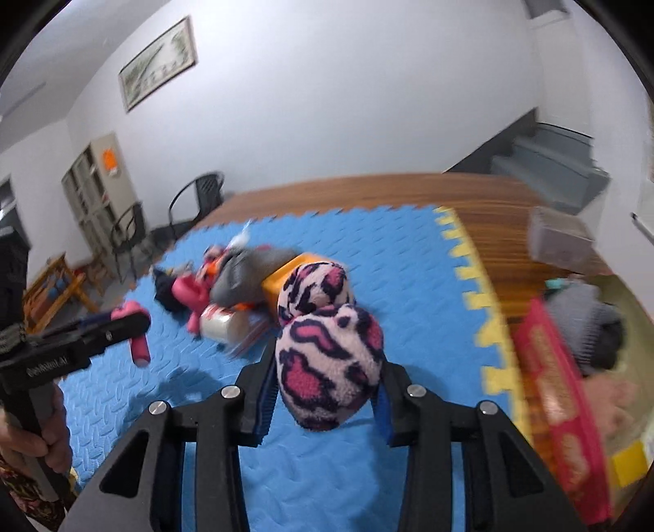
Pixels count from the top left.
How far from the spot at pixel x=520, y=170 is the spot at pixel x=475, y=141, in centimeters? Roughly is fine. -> It comes to 44 centimeters.
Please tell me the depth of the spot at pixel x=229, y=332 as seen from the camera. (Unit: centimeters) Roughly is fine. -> The depth is 21 centimeters.
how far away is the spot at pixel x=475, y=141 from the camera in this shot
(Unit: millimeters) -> 1416 millimeters, roughly.
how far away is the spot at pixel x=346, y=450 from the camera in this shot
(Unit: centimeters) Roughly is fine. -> That's 14 centimeters.
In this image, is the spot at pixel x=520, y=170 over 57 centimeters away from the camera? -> Yes
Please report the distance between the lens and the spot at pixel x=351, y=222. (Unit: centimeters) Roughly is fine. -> I'd estimate 41 centimeters.
